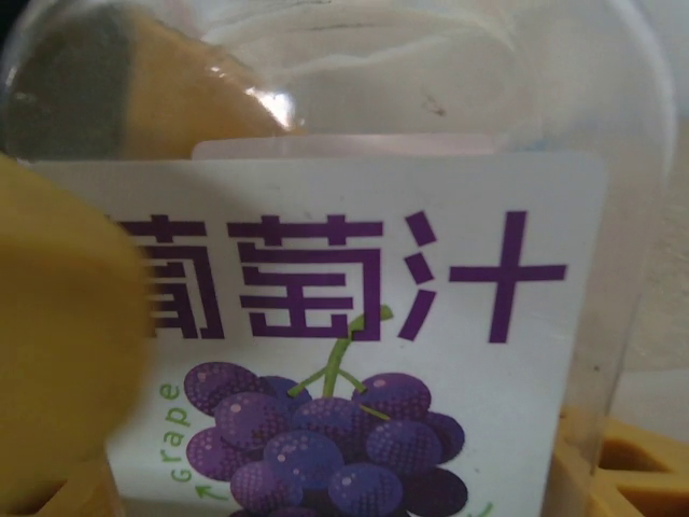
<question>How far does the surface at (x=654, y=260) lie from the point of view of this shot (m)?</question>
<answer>approx. 0.410 m</answer>
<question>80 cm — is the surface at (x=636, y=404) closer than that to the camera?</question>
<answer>yes</answer>
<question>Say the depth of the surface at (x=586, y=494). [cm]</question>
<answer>approx. 5.8 cm</answer>
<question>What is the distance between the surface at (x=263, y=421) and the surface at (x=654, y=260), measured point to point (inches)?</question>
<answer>approx. 18.6 in</answer>
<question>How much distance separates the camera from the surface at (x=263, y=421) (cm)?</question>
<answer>approx. 5.9 cm</answer>
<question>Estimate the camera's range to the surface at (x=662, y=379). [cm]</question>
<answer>approx. 34.3 cm</answer>
